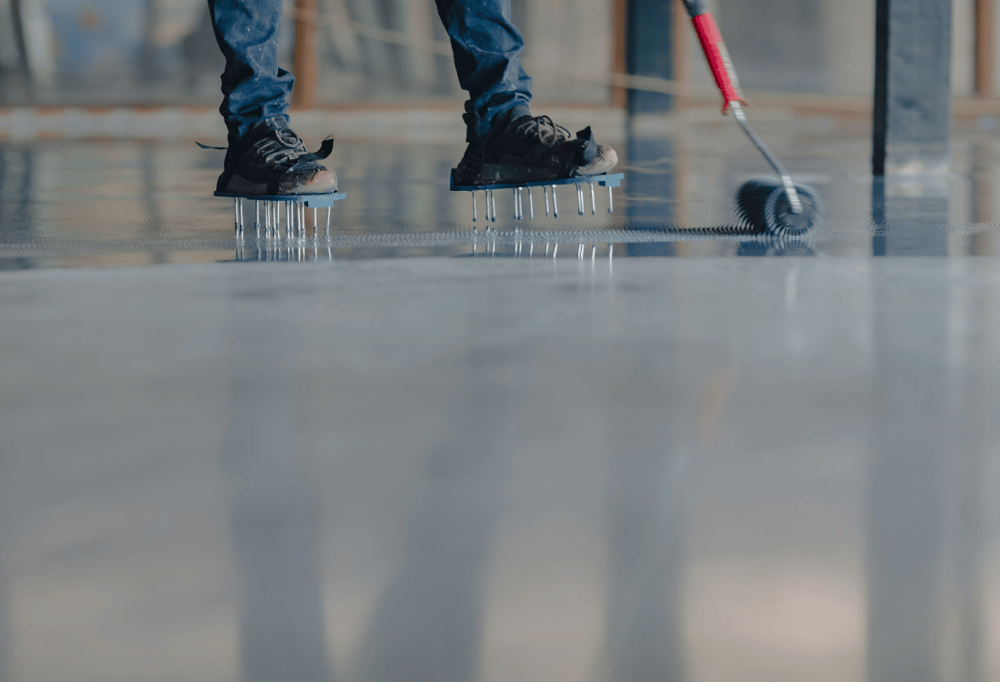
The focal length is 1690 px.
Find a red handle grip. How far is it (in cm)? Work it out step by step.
Location: (718, 58)
Edges: (701, 14), (733, 101)
Apparent size = √((733 − 701)² + (101 − 14)²) = 93 px
Real size ≈ 16.4 cm
Distance = focal length × real size ÷ apparent size = 1690 × 16.4 ÷ 93 = 298.0 cm
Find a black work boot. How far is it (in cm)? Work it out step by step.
Location: (529, 152)
Edges: (463, 156), (617, 154)
Apparent size = √((617 − 463)² + (156 − 154)²) = 154 px
Real size ≈ 28.1 cm
Distance = focal length × real size ÷ apparent size = 1690 × 28.1 ÷ 154 = 308.4 cm
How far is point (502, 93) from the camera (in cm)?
316.7
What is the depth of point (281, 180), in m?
2.986
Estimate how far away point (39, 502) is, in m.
1.742
